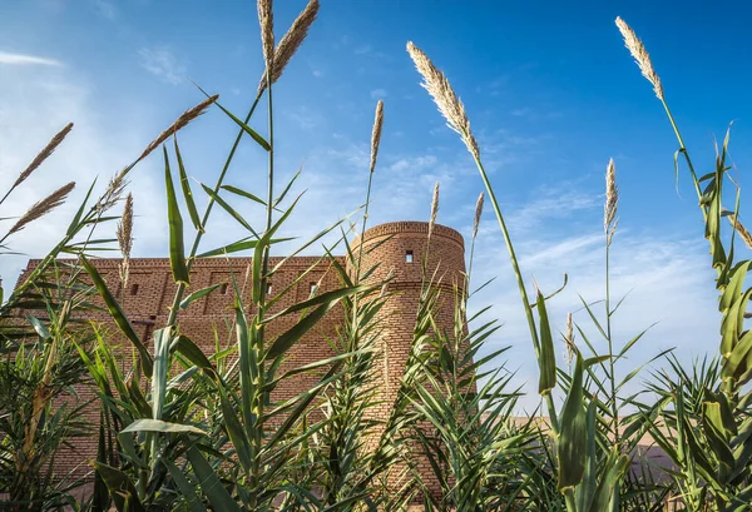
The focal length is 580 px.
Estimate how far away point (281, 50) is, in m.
2.761
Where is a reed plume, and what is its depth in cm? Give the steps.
Position in the image: (444, 98)
Edges: (410, 41), (479, 158)
Size in the image = sqrt((479 - 410)**2 + (158 - 41)**2) = 136 px
Real size ~ 52.5 cm
Distance from the camera = focal length * real size / size in the image = 580 * 52.5 / 136 = 223.9 cm
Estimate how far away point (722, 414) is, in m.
2.785
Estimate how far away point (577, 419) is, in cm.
180.7
